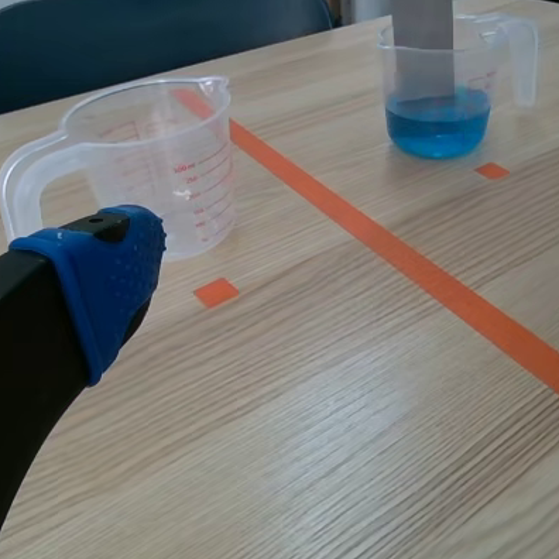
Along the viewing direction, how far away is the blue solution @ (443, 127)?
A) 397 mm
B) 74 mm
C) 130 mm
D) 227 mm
A
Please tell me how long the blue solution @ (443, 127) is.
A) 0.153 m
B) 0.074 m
B
